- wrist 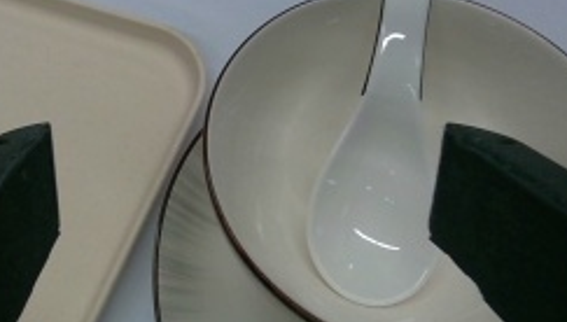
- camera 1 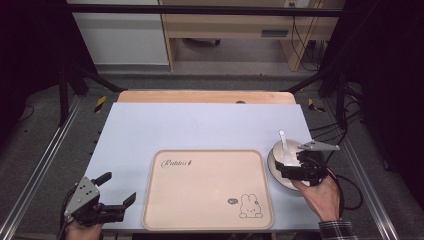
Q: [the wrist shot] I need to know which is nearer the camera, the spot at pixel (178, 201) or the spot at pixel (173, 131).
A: spot at pixel (178, 201)
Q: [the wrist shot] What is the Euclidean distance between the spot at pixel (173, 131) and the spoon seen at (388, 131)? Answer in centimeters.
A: 9.1
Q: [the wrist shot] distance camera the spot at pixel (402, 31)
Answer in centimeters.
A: 17.1
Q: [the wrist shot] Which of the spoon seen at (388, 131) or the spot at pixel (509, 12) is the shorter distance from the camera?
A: spoon seen at (388, 131)
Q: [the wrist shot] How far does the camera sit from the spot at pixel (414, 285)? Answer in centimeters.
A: 18.9
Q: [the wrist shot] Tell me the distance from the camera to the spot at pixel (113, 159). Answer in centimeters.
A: 21.1
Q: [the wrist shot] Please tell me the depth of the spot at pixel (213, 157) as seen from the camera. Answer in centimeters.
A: 14.5
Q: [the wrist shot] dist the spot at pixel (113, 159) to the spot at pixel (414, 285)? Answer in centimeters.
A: 12.7
